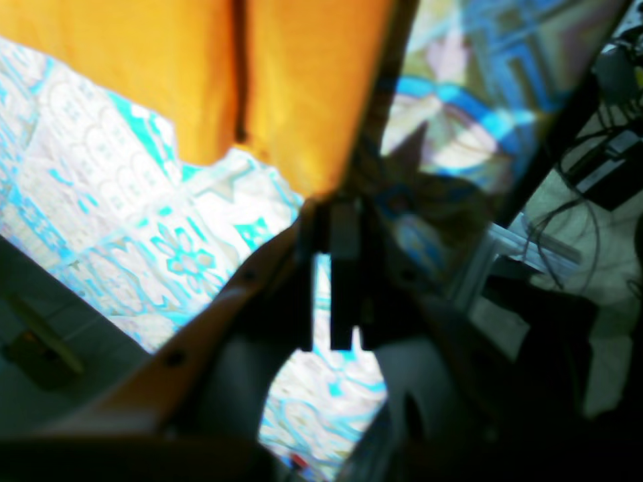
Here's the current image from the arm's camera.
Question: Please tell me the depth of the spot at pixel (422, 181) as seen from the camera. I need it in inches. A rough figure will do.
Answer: 5 inches

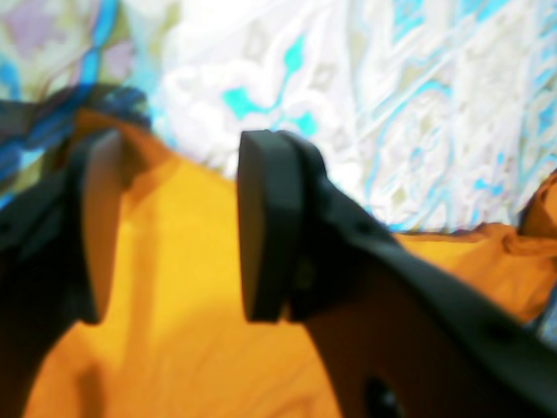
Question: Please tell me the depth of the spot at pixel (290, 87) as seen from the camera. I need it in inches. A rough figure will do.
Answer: 7 inches

